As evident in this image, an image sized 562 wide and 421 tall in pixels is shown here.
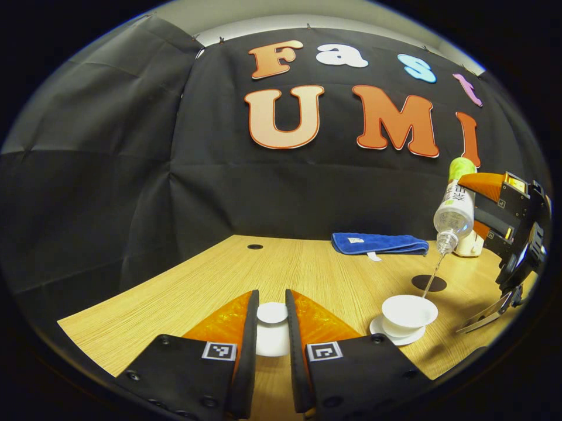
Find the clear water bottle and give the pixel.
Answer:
(451, 219)

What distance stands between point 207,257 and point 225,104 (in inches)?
29.13

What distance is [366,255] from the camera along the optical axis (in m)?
0.571

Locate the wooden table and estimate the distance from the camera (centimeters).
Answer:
[304,269], 47.5 centimeters

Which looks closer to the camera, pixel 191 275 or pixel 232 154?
pixel 191 275

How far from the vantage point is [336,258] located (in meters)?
0.554

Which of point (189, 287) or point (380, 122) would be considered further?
point (380, 122)

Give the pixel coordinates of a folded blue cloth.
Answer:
[379,243]

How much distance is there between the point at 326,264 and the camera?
511 millimetres

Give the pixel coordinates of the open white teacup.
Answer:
(408, 311)

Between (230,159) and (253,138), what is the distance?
14.2 centimetres

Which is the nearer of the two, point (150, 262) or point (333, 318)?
point (333, 318)

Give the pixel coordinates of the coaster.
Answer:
(429, 283)

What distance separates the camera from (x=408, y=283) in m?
0.343

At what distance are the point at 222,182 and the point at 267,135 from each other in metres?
0.289

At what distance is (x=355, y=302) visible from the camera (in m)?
0.304

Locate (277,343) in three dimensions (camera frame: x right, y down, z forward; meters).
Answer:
(-0.001, 0.085, 0.080)

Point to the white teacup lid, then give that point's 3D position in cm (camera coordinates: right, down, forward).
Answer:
(272,340), at (-0.3, 8.4, 8.2)

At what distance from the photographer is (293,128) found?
68.5 cm

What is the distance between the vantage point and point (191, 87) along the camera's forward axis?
0.617m

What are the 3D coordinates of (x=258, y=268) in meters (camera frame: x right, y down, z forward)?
(-0.058, 0.175, 0.471)

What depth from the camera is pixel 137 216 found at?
1.606 feet

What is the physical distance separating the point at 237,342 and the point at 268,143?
75.3 cm
